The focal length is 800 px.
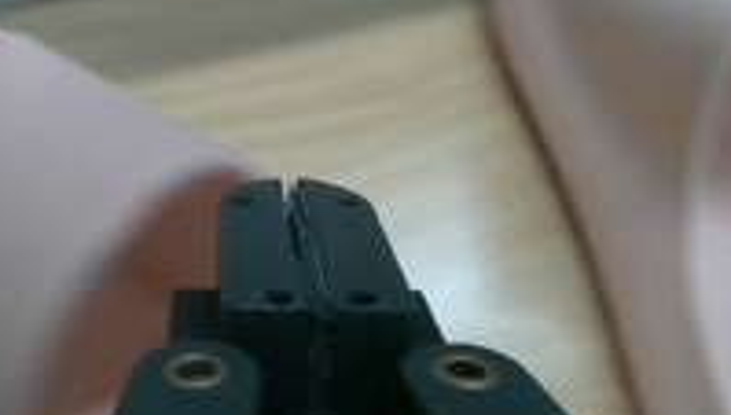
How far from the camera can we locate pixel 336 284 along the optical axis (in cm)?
8.9

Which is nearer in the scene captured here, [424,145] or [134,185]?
[134,185]

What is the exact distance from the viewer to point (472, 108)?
292mm

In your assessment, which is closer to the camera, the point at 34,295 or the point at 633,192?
the point at 34,295

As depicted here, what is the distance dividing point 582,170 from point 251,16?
123 mm

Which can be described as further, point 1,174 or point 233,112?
point 233,112

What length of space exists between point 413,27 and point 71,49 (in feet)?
0.412

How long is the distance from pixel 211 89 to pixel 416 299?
18.2 centimetres

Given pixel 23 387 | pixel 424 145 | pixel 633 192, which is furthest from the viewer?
pixel 424 145

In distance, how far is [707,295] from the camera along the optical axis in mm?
234

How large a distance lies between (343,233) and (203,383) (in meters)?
0.033

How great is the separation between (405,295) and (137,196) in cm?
6.4

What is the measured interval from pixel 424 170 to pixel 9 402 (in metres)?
0.171

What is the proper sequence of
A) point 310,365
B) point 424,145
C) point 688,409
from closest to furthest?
point 310,365 → point 688,409 → point 424,145

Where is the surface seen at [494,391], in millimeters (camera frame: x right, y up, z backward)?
(12, -17, -76)

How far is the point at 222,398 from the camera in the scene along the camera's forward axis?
0.071 m

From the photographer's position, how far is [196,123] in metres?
0.250

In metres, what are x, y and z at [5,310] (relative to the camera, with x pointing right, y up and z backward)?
(-0.060, -0.017, -0.125)

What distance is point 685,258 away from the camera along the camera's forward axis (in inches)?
9.41

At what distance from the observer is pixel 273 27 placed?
284 mm

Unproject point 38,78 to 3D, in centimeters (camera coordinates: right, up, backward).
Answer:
(-6.9, 2.7, -16.1)

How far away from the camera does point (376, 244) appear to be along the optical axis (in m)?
0.099

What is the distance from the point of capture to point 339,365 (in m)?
0.084
